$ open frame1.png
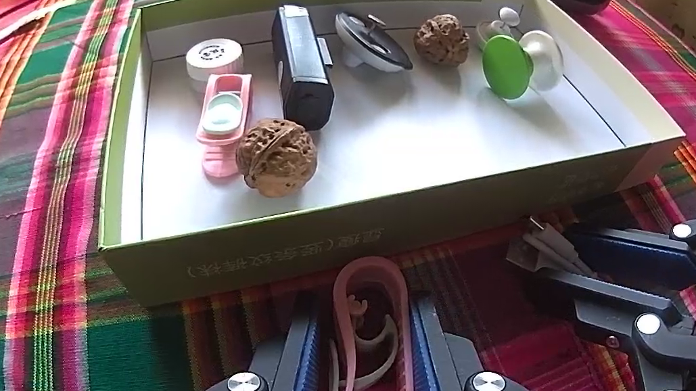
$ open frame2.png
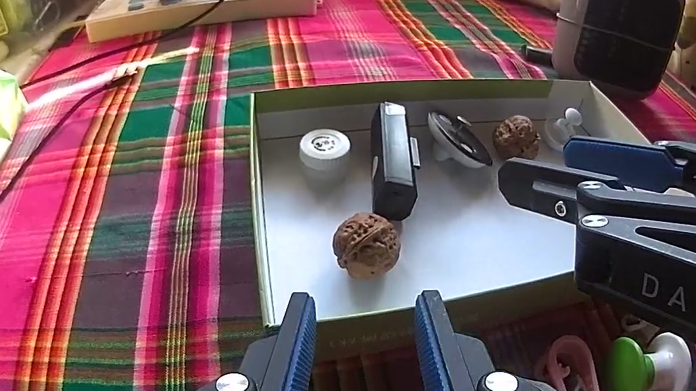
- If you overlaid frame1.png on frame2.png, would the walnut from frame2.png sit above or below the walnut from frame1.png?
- Below
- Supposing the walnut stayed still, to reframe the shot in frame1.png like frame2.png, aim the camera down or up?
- Up
